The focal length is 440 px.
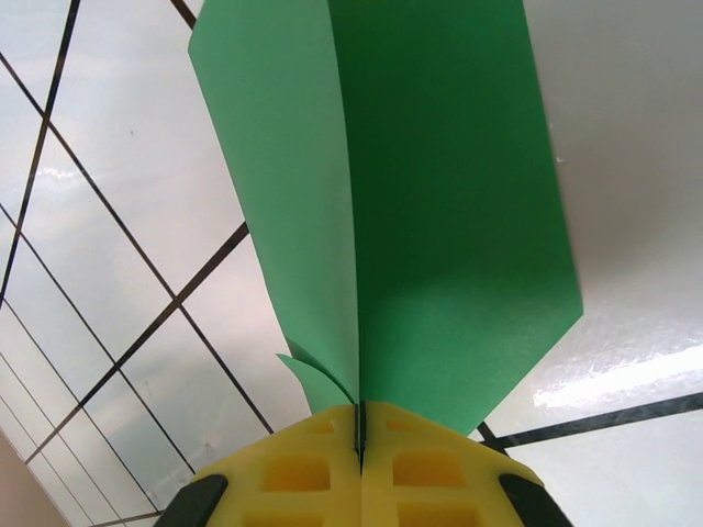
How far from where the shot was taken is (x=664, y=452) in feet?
0.339

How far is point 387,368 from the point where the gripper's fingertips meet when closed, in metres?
0.041

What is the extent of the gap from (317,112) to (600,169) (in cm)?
6.9

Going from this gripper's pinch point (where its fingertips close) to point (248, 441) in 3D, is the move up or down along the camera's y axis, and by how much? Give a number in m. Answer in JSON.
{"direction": "down", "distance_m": 0.049}

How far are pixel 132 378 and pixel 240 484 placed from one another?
22.4 cm

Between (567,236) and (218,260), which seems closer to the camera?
(567,236)

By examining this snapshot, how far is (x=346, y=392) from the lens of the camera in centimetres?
15.2

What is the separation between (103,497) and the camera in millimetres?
392

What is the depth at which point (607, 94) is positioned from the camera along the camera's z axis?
8.2 cm

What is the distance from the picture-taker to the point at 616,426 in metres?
0.107

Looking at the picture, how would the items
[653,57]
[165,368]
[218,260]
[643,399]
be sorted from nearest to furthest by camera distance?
[653,57] → [643,399] → [218,260] → [165,368]

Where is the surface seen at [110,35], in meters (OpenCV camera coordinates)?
(-0.083, -0.080, 0.148)

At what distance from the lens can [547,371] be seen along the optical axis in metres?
0.111

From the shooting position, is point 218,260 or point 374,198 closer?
point 374,198

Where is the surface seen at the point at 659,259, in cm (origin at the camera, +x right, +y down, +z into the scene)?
(6.4, -0.2, 8.8)

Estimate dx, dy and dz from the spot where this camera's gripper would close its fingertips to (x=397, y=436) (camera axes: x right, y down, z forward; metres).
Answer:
(0.006, -0.006, -0.019)

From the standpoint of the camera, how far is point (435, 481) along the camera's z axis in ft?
0.236

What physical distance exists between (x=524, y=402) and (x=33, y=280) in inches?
11.70

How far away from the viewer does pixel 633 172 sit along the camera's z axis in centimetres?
8.5

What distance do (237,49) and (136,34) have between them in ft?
0.151

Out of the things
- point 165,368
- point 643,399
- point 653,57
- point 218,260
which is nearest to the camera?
point 653,57

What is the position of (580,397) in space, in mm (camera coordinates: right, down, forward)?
(58, 33, 109)

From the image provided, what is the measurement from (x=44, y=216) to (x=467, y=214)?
23.1cm

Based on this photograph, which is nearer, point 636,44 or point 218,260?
point 636,44

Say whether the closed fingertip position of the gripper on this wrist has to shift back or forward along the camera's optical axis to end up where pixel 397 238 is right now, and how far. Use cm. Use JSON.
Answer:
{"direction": "forward", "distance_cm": 2.2}

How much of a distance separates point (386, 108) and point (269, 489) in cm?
8.4

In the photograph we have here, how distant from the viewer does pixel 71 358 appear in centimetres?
29.3
